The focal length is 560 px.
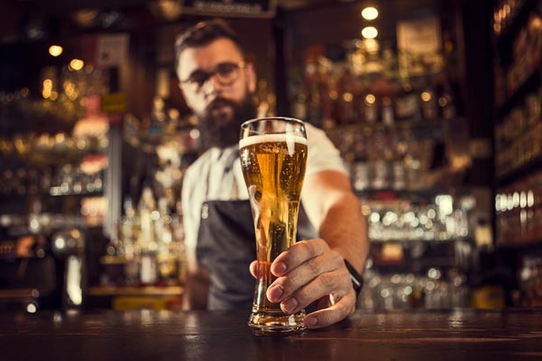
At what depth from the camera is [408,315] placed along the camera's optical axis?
3.12 ft

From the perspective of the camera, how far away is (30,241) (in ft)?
12.1

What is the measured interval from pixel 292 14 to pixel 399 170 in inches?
49.1

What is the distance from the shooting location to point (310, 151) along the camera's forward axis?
1708mm

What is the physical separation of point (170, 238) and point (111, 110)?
102cm

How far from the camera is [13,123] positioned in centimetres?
462

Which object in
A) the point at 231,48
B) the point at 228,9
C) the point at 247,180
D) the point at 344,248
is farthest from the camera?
the point at 228,9

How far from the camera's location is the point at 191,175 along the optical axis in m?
2.15

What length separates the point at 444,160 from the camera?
369 cm

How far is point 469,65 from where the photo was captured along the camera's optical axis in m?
3.58

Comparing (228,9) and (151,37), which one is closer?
(228,9)

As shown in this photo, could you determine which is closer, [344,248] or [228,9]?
[344,248]

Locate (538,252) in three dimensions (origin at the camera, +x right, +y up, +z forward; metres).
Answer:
(1.53, -0.41, 3.22)

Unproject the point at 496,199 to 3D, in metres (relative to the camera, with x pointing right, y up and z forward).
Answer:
(1.40, -0.12, 3.51)

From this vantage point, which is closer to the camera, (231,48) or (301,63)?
(231,48)

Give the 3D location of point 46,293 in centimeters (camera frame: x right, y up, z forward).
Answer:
(-125, -63, 313)

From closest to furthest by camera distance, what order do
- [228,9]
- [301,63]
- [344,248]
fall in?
1. [344,248]
2. [228,9]
3. [301,63]

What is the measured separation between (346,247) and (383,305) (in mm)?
2179

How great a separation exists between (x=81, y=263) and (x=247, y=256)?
194cm

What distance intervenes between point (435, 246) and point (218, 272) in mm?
2254

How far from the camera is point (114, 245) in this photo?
378 cm

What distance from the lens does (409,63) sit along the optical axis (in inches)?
147

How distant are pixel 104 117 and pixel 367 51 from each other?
1983 mm
